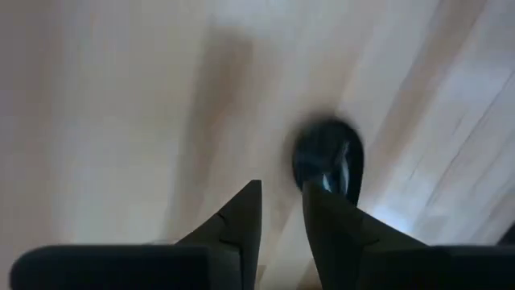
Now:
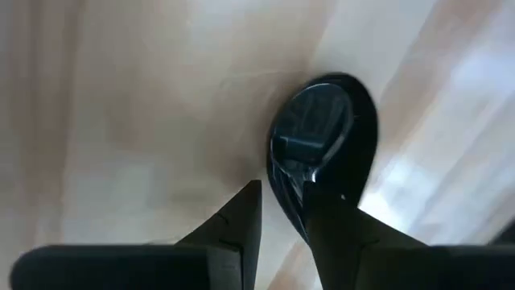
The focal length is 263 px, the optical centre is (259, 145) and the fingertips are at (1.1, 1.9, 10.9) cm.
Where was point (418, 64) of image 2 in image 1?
[411, 88]
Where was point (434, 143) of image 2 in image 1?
[430, 145]
